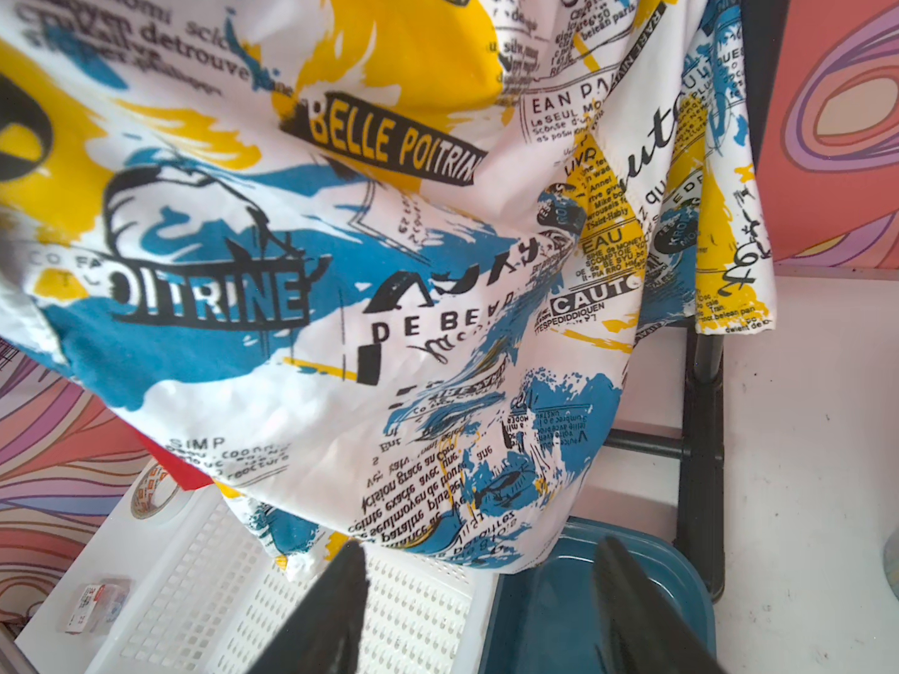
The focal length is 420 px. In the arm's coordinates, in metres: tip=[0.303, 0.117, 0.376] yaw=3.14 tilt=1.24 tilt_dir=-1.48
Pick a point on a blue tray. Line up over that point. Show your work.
Blue tray: at (541, 639)
Spot straight below the gripper: below the picture
Error right in the picture ≈ -0.044 m
Error up in the picture ≈ 0.043 m
Picture right, in the arm's axes = (cos(yaw), sin(yaw)) = (cos(3.14), sin(3.14)) = (-1.000, 0.002)
Picture up, in the arm's axes = (-sin(yaw), cos(yaw)) = (-0.002, -1.000)
Move = error right * picture right + error up * picture up = -0.044 * (-1.000, 0.002) + 0.043 * (-0.002, -1.000) = (0.044, -0.043) m
New position = tip + move = (0.303, 0.117) + (0.044, -0.043) = (0.347, 0.074) m
Distance to move = sqrt(0.044^2 + (-0.043)^2) = 0.062 m
Lined up before moving (within 0.02 m)? 0.062 >= 0.02, so no
